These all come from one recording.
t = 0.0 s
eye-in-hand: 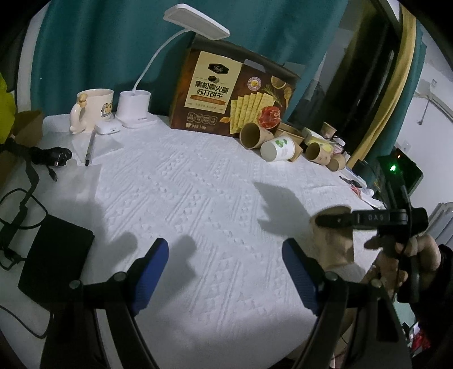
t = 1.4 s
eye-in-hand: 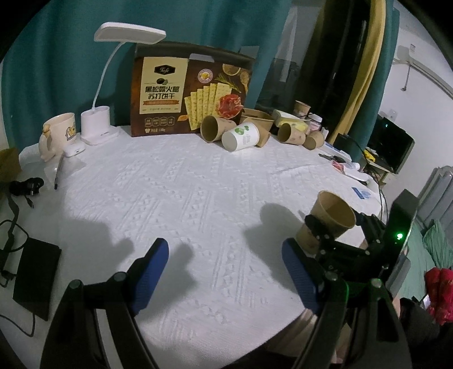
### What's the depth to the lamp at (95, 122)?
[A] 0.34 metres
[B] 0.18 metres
[A]

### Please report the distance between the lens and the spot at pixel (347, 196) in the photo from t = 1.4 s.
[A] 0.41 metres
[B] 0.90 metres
[A]

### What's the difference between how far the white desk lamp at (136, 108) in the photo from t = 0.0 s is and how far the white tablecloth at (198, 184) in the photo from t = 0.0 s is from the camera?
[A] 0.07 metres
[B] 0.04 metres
[A]

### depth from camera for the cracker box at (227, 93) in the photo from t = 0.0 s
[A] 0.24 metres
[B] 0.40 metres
[B]

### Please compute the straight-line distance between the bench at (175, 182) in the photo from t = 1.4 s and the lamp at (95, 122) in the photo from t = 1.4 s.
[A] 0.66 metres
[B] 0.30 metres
[B]

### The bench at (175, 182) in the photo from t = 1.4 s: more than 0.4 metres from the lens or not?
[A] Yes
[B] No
[B]

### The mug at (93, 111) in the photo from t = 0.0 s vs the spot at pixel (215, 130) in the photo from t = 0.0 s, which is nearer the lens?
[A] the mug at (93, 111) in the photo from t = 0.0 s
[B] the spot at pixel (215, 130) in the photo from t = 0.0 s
[A]

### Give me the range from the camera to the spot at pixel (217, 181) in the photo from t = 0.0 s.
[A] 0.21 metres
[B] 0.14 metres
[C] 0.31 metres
[C]

